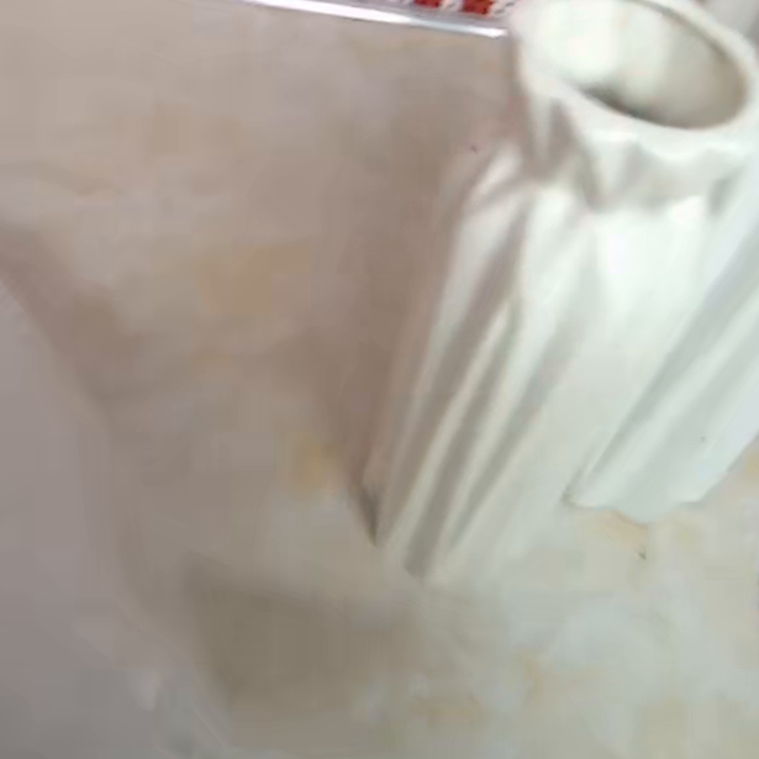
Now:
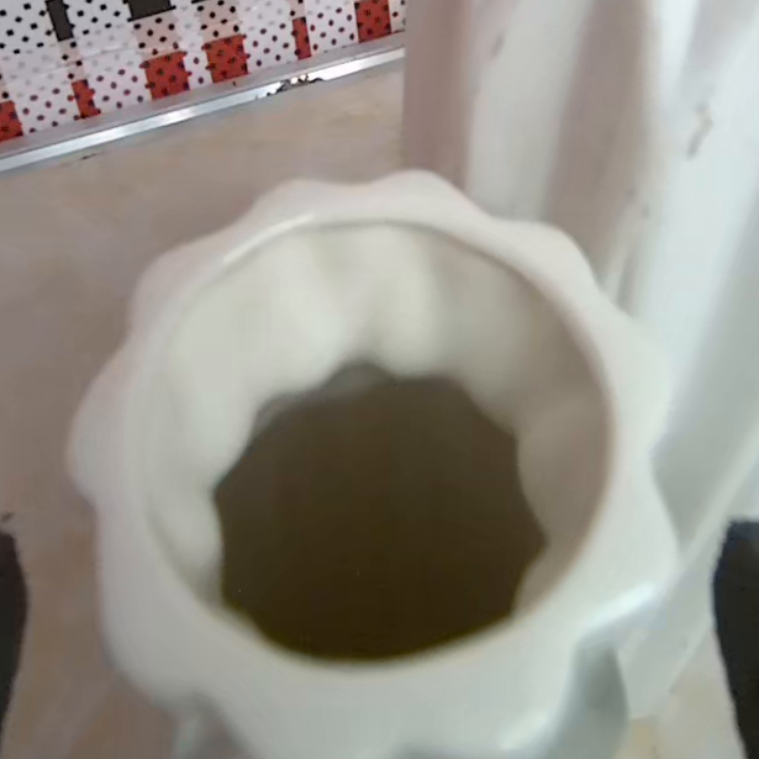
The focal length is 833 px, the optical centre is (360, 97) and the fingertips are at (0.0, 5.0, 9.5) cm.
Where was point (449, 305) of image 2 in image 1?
[673, 67]
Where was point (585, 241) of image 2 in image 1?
out of view
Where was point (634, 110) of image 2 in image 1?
out of view
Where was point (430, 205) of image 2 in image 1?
[684, 7]
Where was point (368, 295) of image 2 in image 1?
[632, 50]
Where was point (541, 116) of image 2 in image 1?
out of view
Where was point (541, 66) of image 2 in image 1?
out of view
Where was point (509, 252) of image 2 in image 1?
[718, 40]
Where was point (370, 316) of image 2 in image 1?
[626, 59]
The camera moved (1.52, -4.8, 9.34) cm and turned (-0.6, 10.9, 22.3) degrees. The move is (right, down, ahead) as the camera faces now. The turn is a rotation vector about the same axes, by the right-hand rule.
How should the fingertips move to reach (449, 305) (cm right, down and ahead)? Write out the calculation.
Same point in image 1: (673, 67)
Lens distortion: small
Corrected for the turn = (673, 67) rotated by (0.6, -10.9, -22.3) degrees = (472, -21)
Parallax in y = -21 - 305 = -326 px
Pixels from centre = -21 - 97 = -118 px
Depth = (focal length * move down - pixels from centre * move ahead) / parallax = (833 * (-4.8) - (-118) * 9.34) / (-326) = (-3998.4 - (-1102.12)) / (-326) = -2896.28 / (-326) = 8.9 cm
Right of the camera = (x - centre x) * depth / focal length = (449 - 360) * 8.9 / 833 = 1.0 cm
Down from the camera = (y - centre y) * depth / focal length = (305 - 97) * 8.9 / 833 = 2.2 cm
From the fingertips = (right, down, depth) - fingertips = (1.0, 2.2, 8.9) - (0.0, 5.0, 9.5) = (1.0, -2.8, -0.6) cm
Is that point where the fingertips would close? no
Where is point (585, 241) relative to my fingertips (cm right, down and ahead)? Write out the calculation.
Same point in image 1: out of view, so can't triangulate
Estimated depth ≈ 9.0 cm
Right of the camera = (x - centre x) * depth / focal length = (585 - 360) * 9.0 / 833 = 2.4 cm
Down from the camera = (y - centre y) * depth / focal length = (241 - 97) * 9.0 / 833 = 1.6 cm
From the fingertips = (right, down, depth) - fingertips = (2.4, 1.6, 9.0) - (0.0, 5.0, 9.5) = (2.4, -3.4, -0.5) cm
Is that point where the fingertips would close? no
